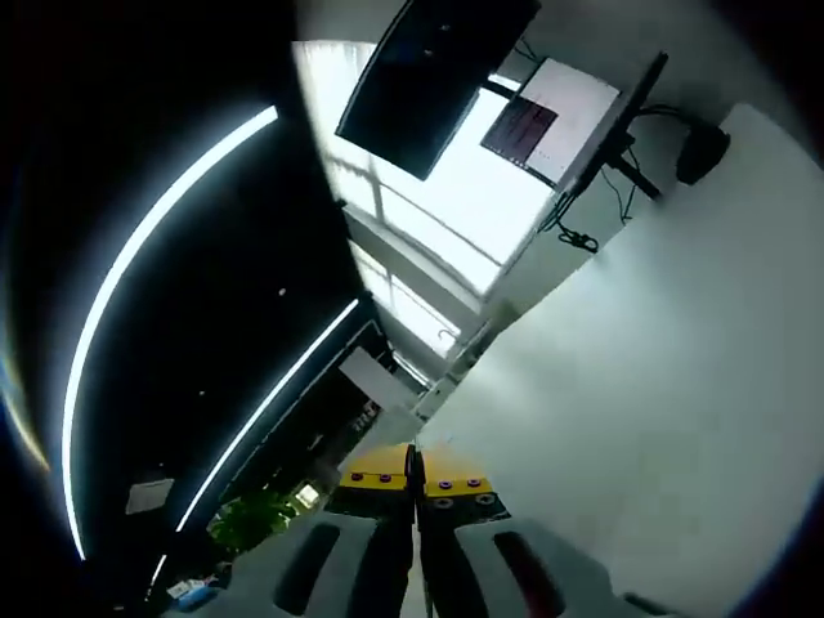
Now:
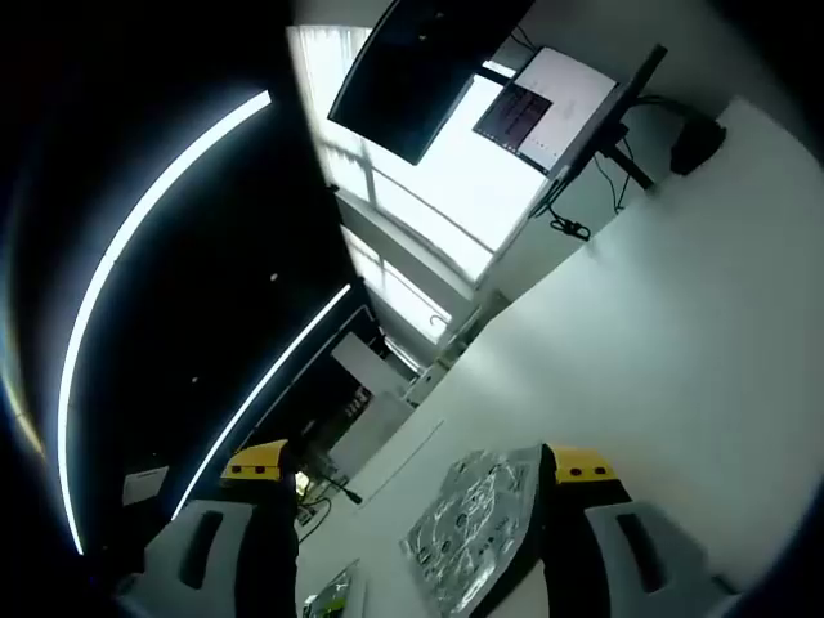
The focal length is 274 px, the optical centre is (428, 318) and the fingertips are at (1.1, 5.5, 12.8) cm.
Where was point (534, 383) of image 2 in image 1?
[544, 395]
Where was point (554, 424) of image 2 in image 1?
[562, 434]
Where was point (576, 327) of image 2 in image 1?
[585, 341]
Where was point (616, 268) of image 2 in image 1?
[622, 280]
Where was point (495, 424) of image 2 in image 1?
[505, 437]
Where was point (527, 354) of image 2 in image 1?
[536, 367]
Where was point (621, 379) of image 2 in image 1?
[629, 390]
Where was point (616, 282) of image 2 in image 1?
[623, 294]
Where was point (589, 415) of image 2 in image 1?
[597, 426]
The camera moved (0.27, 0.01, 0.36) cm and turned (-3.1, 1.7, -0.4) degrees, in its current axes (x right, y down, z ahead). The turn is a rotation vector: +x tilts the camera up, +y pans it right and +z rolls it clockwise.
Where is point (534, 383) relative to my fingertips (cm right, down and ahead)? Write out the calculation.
Match in image 1: (544, 395)
Lens distortion: small
Without the rotation = (544, 395) rotated by (3.1, -1.7, 0.4) degrees = (533, 379)
Parallax in y = 379 − 383 = -4 px, too small to triangulate
Estimated depth ≈ 26.2 cm
Right of the camera ≈ 11.0 cm
Down from the camera ≈ 6.7 cm
From the fingertips = (right, down, depth) − fingertips = (11.0, 6.7, 26.2) − (1.1, 5.5, 12.8) = (9.9, 1.2, 13.4) cm
Between the fingers? no
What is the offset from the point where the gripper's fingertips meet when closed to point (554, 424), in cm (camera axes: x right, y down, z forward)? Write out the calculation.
Match in image 1: (562, 434)
Lens distortion: too large to triangulate
Estimated depth ≈ 17.2 cm
Right of the camera ≈ 9.1 cm
Down from the camera ≈ 7.6 cm
From the fingertips = (right, down, depth) − fingertips = (9.1, 7.6, 17.2) − (1.1, 5.5, 12.8) = (8.0, 2.1, 4.4) cm
Between the fingers? no
